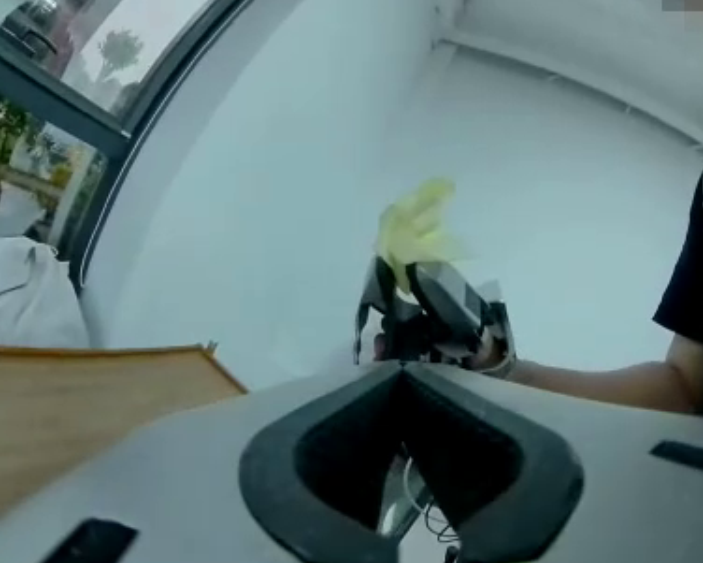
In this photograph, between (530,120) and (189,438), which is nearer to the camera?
(189,438)

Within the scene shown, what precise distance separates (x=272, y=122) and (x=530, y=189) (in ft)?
4.39

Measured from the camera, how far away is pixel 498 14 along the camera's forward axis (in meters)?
1.13

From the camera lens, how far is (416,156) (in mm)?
1434

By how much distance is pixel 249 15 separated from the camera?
639 millimetres

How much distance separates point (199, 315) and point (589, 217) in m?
1.91

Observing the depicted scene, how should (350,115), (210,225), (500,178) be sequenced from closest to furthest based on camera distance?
(210,225) < (350,115) < (500,178)

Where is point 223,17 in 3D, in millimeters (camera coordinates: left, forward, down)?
(456, 647, -819)

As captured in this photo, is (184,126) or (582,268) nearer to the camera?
(184,126)

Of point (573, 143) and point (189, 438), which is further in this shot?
point (573, 143)

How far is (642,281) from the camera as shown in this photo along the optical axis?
1125mm

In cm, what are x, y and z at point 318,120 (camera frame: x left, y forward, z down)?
(14.1, 97.1, -60.7)

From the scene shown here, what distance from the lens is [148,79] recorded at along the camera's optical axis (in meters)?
0.63

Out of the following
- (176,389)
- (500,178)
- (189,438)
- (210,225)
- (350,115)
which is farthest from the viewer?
(500,178)

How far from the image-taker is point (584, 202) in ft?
4.02

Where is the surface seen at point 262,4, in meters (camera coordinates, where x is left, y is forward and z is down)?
(0.324, 0.633, -0.856)

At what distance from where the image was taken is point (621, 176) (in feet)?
3.83

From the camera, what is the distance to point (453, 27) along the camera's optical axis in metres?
1.34

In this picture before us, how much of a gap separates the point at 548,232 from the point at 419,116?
1.01 metres

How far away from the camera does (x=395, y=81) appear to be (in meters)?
1.28

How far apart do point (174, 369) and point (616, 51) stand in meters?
2.55

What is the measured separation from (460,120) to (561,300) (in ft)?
3.85

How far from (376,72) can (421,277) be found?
1346 mm
